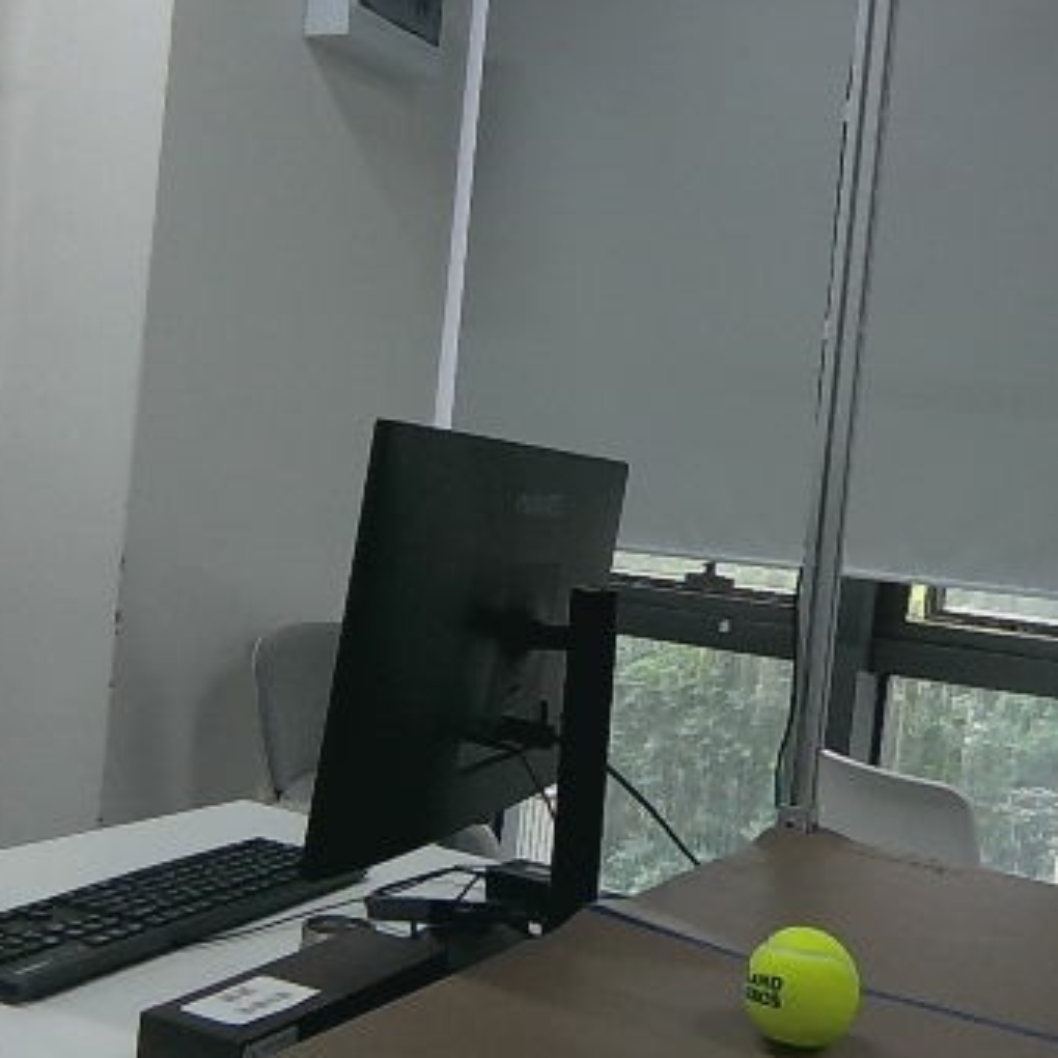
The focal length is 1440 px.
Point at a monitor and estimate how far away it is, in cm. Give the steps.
Location: (471, 695)
Endpoints: (456, 830), (517, 446)
Span in the image = √((517 − 456)² + (830 − 446)²) = 389 px
Physical span ≈ 31.1 cm
Distance = focal length × physical span / span in the image = 1440 × 31.1 / 389 = 115.1 cm
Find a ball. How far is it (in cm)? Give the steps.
Location: (804, 987)
Endpoints: (802, 928), (802, 1047)
Span in the image = 1047 − 928 = 119 px
Physical span ≈ 6.7 cm
Distance = focal length × physical span / span in the image = 1440 × 6.7 / 119 = 81.1 cm
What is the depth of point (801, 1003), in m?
0.835
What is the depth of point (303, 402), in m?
2.578
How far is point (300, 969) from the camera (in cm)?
98.1
